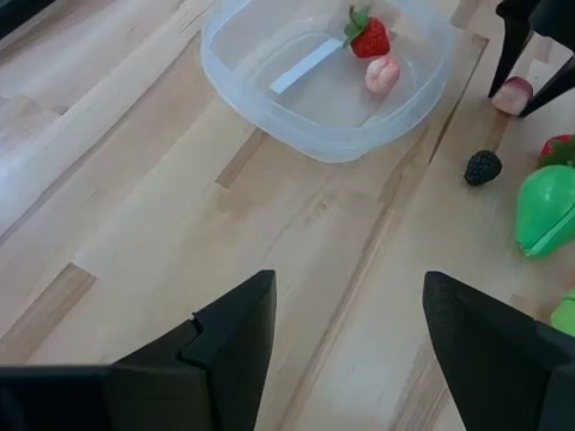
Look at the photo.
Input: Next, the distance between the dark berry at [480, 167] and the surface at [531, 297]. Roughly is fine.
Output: I get 10 centimetres.
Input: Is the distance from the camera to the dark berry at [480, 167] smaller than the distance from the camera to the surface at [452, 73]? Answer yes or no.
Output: yes
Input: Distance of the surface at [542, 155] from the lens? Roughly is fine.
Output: 29 centimetres.
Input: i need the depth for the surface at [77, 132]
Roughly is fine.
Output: Its depth is about 30 centimetres.
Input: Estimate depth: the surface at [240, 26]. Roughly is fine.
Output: Estimated at 34 centimetres.
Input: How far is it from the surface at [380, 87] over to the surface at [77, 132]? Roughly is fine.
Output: I'd say 23 centimetres.
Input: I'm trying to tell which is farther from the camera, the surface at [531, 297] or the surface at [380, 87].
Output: That would be the surface at [380, 87].
